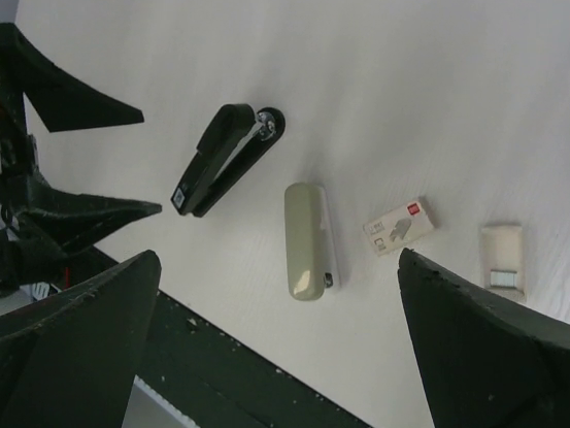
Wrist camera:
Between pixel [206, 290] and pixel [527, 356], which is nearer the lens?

Pixel [527, 356]

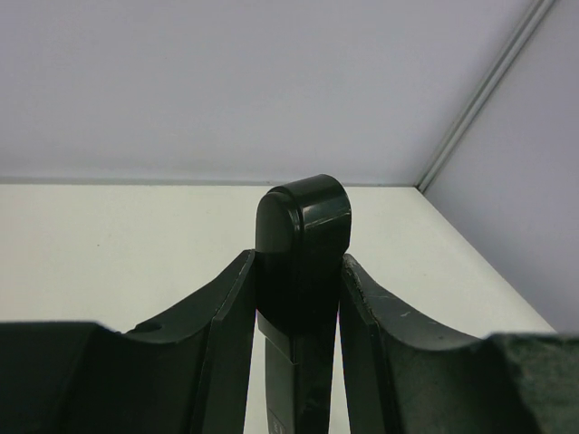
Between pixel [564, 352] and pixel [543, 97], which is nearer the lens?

Pixel [564, 352]

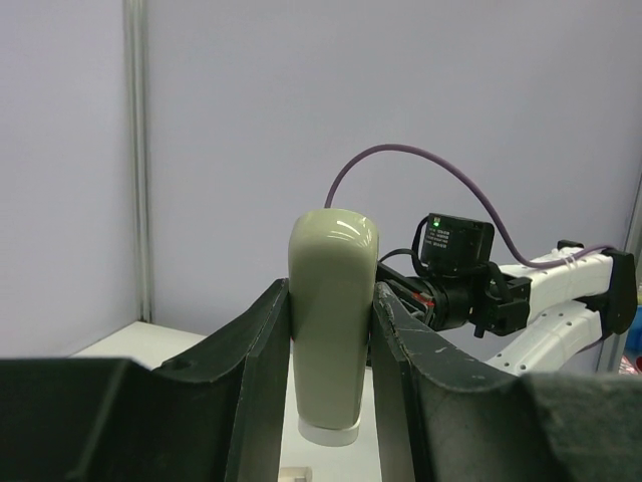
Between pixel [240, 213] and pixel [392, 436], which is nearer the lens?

Pixel [392, 436]

